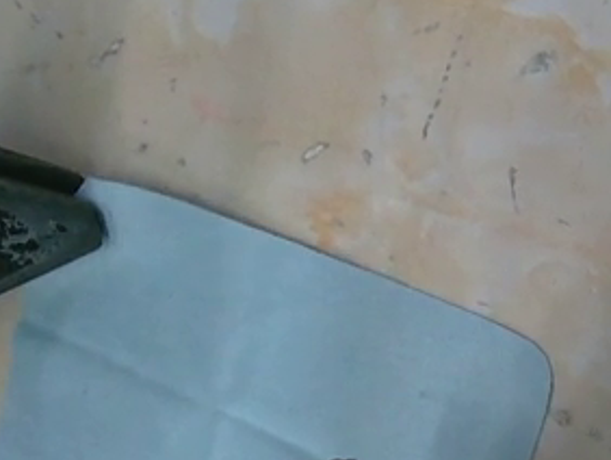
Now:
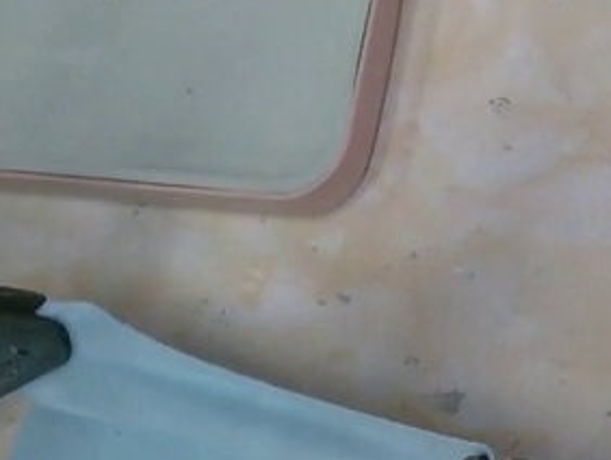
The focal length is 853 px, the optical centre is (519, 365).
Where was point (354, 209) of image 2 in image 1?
out of view
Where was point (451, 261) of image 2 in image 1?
out of view
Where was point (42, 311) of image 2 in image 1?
moved
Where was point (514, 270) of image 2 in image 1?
out of view
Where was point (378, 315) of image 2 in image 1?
out of view
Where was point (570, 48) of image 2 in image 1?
out of view
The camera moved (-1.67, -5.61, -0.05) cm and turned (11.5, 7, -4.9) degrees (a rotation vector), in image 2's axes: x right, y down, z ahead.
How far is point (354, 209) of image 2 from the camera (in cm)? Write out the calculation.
In image 1: out of view, so can't triangulate
Depth by eye ≈ 19.1 cm
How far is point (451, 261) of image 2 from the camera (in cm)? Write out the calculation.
In image 1: out of view, so can't triangulate
Depth by eye ≈ 18.4 cm
